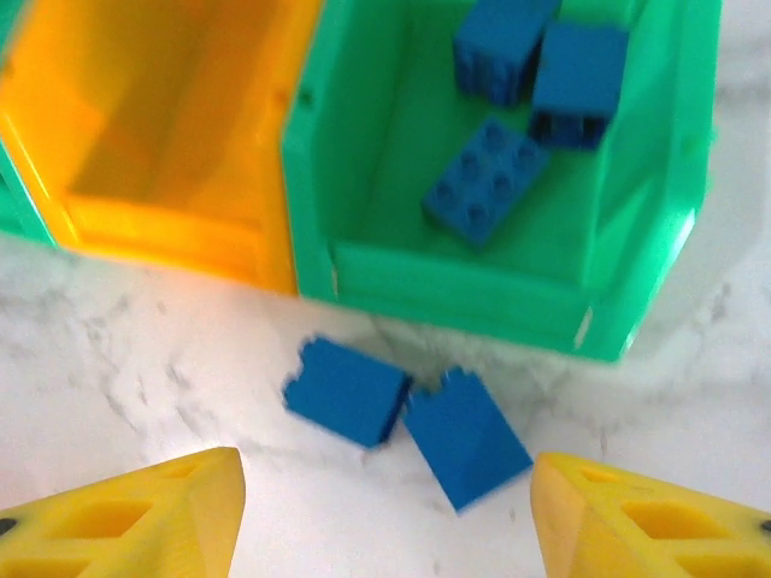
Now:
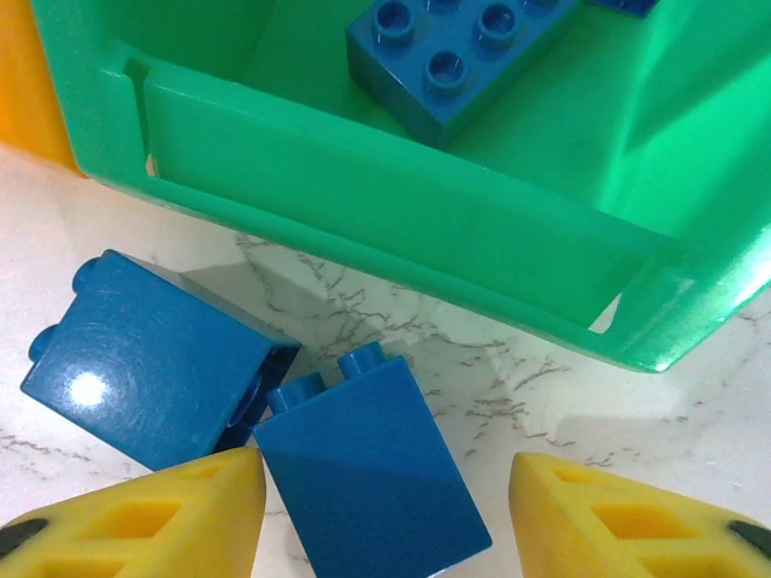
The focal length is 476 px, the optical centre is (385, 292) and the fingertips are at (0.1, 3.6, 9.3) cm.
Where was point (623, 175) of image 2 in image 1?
[594, 249]
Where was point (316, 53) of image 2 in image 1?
[401, 205]
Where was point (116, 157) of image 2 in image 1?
[320, 287]
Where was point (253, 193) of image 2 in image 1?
[386, 296]
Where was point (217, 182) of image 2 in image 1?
[368, 292]
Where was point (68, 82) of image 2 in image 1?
[302, 258]
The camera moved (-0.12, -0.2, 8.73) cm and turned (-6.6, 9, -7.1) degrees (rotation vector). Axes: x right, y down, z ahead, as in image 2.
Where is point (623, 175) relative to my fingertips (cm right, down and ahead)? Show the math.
In image 1: (594, 249)
Lens distortion: small
Without the rotation = (594, 249) rotated by (6.6, -9, 7.1) degrees = (519, 218)
Parallax in x = 519 - 623 = -104 px
Pixels from centre = 519 - 385 = 134 px
Depth = (focal length * move right - pixels from centre * move ahead) / parallax = (476 * (-0.12) - 134 * 8.73) / (-104) = (-57.12 - 1169.82) / (-104) = -1226.94 / (-104) = 11.8 cm
Right of the camera = (x - centre x) * depth / focal length = (623 - 385) * 11.8 / 476 = 5.9 cm
Down from the camera = (y - centre y) * depth / focal length = (175 - 292) * 11.8 / 476 = -2.9 cm
Offset = (right, down, depth) - fingertips = (5.9, -2.9, 11.8) - (0.1, 3.6, 9.3) = (5.8, -6.5, 2.5) cm
If I closed now, would that point be between the fingertips? no
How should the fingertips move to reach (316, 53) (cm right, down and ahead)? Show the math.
In image 1: (401, 205)
Lens distortion: small
Without the rotation = (401, 205) rotated by (6.6, -9, 7.1) degrees = (340, 144)
Parallax in y = 144 - 53 = 91 px
Pixels from centre = 144 - 292 = -148 px
Depth = (focal length * move down - pixels from centre * move ahead) / parallax = (476 * (-0.2) - (-148) * 8.73) / 91 = (-95.2 - (-1292.04)) / 91 = 1196.84 / 91 = 13.2 cm
Right of the camera = (x - centre x) * depth / focal length = (316 - 385) * 13.2 / 476 = -1.9 cm
Down from the camera = (y - centre y) * depth / focal length = (53 - 292) * 13.2 / 476 = -6.6 cm
Offset = (right, down, depth) - fingertips = (-1.9, -6.6, 13.2) - (0.1, 3.6, 9.3) = (-2.0, -10.2, 3.9) cm
If I closed now, would that point be between the fingertips? no
